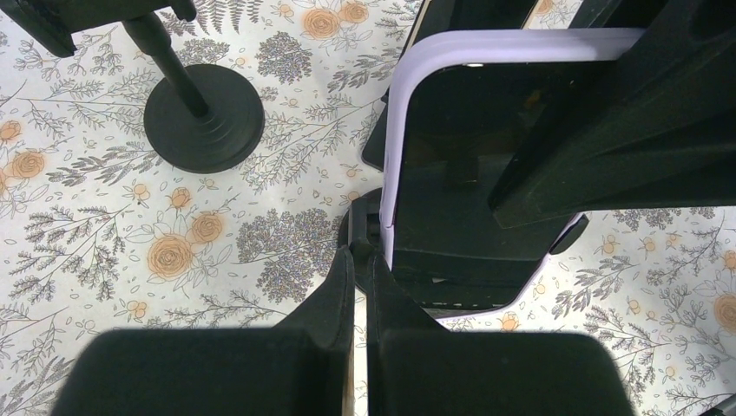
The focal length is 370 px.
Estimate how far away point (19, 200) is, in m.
0.34
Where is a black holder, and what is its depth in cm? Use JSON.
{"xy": [203, 116], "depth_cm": 35.0}
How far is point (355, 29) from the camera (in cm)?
41.1
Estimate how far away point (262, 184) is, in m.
0.36
